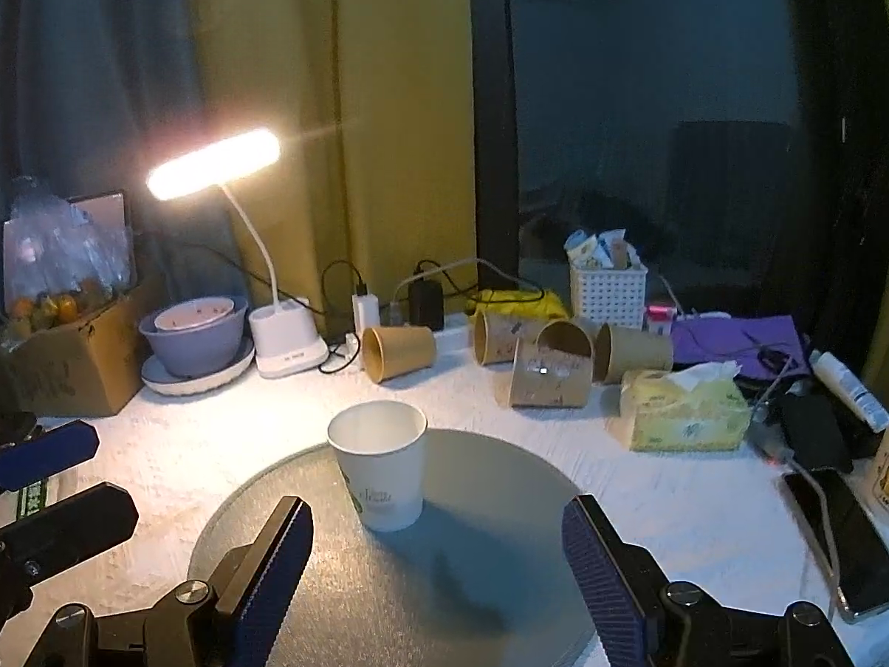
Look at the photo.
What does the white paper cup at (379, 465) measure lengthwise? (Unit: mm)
Estimated 100mm.
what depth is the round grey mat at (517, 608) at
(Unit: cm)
I'd say 26.1cm.
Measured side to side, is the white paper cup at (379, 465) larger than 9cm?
No.
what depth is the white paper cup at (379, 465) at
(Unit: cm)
Close to 29.3cm.
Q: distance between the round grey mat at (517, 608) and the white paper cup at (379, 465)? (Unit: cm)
roughly 13.0cm
